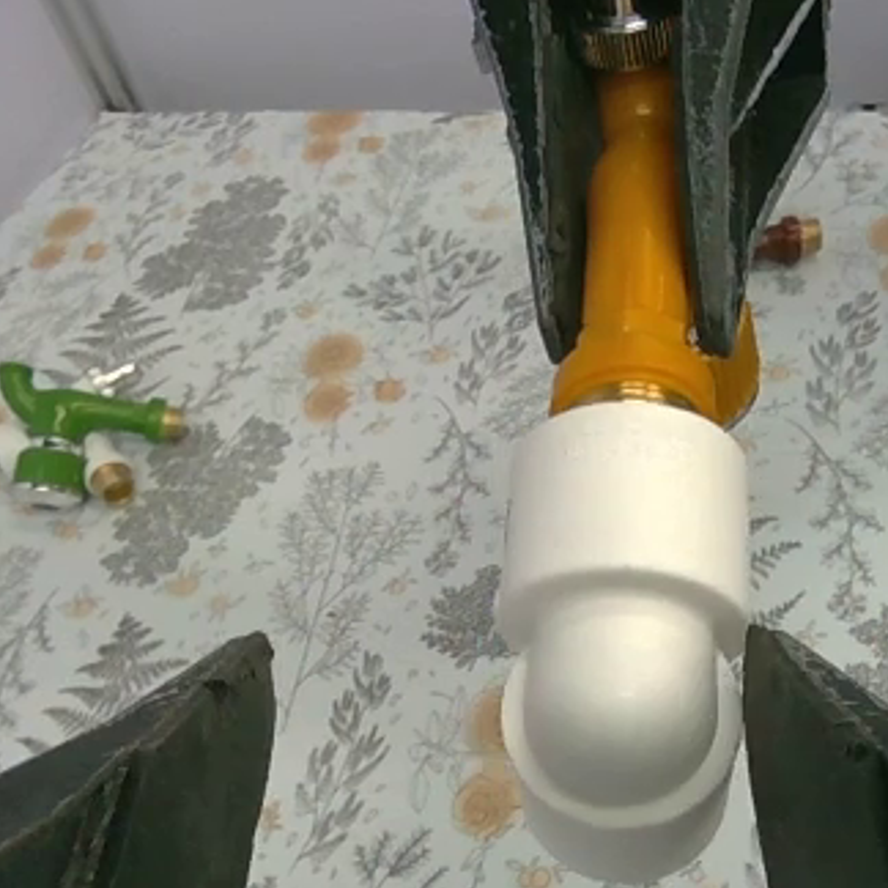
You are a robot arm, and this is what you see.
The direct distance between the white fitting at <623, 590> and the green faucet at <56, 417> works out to 55.2cm.
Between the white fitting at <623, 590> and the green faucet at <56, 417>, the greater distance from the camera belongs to the green faucet.
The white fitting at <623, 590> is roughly 3.2cm across.
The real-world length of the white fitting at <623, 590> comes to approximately 6.7cm.
